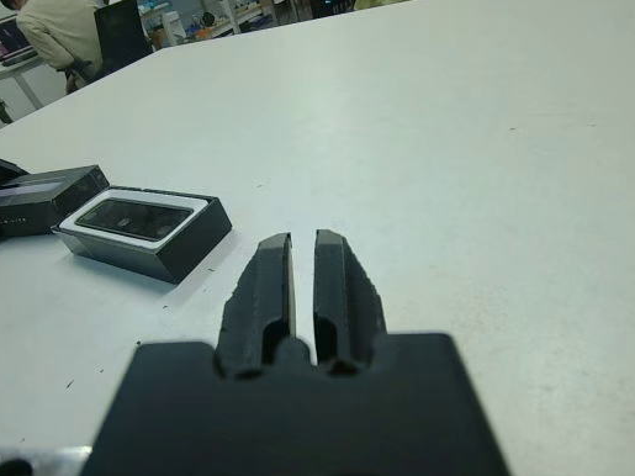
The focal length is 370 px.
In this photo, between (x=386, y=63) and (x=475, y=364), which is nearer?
(x=475, y=364)

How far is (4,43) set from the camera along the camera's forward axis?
236.4 cm

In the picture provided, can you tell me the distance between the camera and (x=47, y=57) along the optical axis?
6.169 feet

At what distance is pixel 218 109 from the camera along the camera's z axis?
15.96 inches

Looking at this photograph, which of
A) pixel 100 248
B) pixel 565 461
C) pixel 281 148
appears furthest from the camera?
pixel 281 148

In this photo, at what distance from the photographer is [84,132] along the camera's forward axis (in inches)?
18.76

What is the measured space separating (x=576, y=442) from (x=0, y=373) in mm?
229

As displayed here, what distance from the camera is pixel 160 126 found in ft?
1.343

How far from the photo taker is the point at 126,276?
7.88 inches

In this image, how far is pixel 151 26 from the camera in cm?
348.9

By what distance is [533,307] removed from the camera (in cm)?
12.6

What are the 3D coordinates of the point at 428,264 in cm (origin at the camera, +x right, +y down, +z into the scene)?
(4.6, 1.1, 15.3)

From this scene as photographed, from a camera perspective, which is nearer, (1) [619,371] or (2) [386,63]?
(1) [619,371]

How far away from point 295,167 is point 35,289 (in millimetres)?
179

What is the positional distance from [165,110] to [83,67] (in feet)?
6.552

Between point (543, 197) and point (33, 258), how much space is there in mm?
308

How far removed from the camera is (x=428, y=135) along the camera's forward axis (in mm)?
239

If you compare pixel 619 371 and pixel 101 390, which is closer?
pixel 619 371

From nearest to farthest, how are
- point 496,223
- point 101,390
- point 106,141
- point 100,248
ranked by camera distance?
point 101,390, point 496,223, point 100,248, point 106,141

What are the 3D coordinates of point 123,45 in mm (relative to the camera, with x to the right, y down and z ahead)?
(-1077, -1073, 2042)

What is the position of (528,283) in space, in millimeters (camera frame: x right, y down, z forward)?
(76, 16, 135)

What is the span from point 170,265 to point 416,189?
0.434ft

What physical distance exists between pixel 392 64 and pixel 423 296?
295 millimetres
